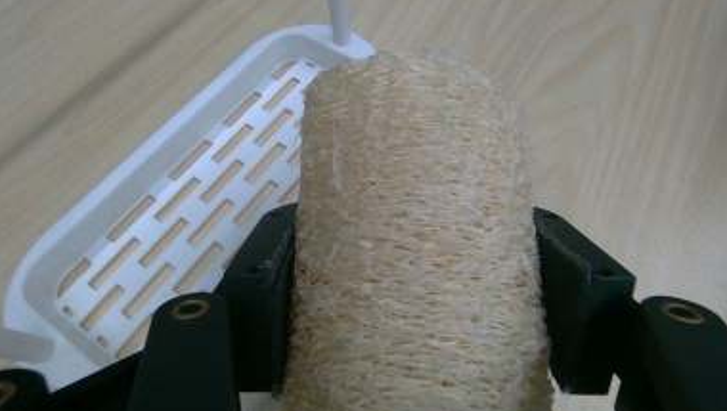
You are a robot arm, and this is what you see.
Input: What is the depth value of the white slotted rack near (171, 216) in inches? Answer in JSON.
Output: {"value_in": 6.3}
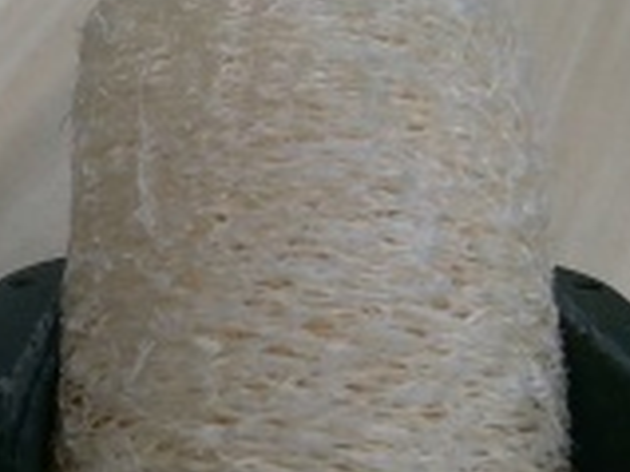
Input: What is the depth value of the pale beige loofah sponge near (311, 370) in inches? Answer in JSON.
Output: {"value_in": 2.2}
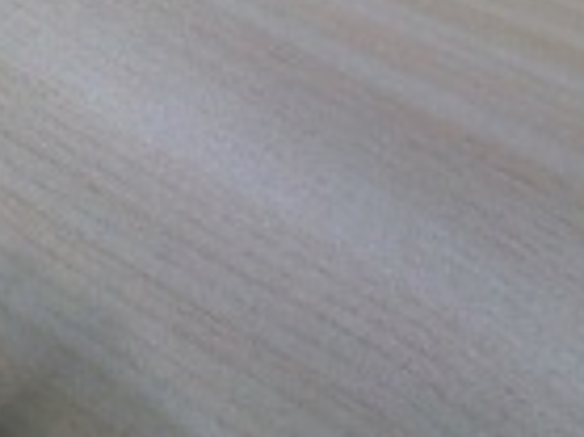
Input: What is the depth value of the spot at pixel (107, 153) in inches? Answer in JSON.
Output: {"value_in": 4.5}
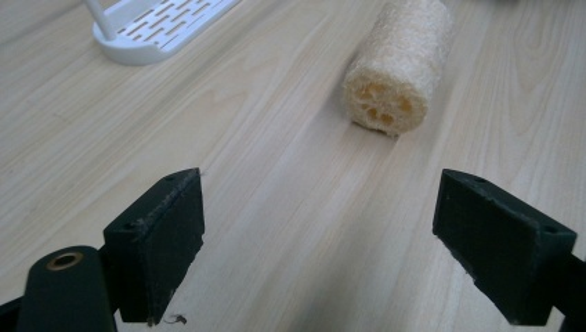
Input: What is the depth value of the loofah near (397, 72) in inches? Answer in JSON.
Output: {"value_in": 5.7}
